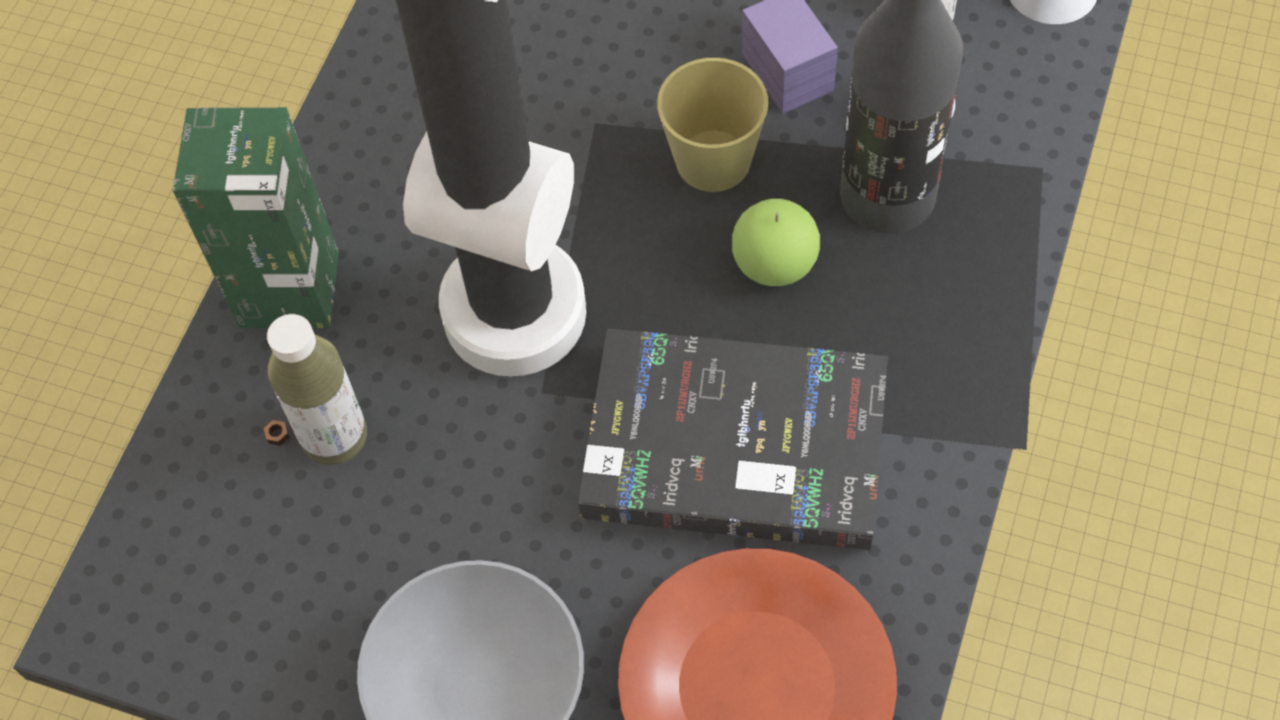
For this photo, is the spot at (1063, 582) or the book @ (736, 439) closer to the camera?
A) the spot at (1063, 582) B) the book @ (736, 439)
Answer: B
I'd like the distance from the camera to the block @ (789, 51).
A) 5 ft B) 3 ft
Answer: A
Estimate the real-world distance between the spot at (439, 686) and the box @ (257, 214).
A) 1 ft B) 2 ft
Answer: A
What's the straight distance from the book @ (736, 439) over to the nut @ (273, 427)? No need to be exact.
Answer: 1 ft
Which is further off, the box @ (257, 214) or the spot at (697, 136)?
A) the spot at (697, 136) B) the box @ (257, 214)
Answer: A
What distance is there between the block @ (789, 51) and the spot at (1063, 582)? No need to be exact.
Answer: 4 ft
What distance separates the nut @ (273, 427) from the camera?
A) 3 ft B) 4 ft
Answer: B
